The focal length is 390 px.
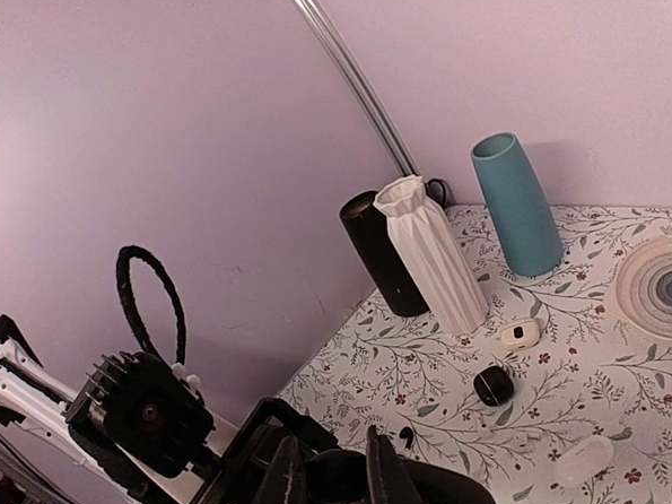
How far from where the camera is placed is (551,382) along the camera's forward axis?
399 mm

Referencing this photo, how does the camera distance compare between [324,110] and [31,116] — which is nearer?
[31,116]

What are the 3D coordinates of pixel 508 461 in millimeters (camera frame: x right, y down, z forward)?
(191, 231, 354)

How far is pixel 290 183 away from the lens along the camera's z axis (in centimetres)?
73.7

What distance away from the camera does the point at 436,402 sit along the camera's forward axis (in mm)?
478

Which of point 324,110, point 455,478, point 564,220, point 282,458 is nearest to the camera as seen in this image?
point 282,458

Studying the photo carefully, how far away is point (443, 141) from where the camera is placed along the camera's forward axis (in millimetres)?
752

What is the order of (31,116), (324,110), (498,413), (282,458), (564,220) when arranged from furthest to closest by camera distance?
(324,110) → (564,220) → (31,116) → (498,413) → (282,458)

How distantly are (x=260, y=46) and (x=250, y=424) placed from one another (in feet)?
2.291

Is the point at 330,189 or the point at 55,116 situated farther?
the point at 330,189

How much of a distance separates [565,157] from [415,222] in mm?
339

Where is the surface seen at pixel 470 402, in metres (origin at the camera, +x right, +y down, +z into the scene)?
(0.172, 0.192, 0.448)

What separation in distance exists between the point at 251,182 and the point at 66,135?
0.347m

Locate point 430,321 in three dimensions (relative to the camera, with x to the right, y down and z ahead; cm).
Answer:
(15.5, 11.3, 61.1)

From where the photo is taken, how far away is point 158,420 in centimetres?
12.6

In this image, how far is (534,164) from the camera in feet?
2.053

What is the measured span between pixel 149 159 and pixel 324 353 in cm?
46.4

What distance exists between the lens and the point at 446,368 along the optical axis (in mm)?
515

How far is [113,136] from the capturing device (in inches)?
21.55

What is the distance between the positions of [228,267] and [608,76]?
70.0 cm

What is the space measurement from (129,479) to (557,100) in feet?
2.303

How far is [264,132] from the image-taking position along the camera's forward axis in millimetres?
696

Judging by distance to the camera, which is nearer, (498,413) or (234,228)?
(498,413)
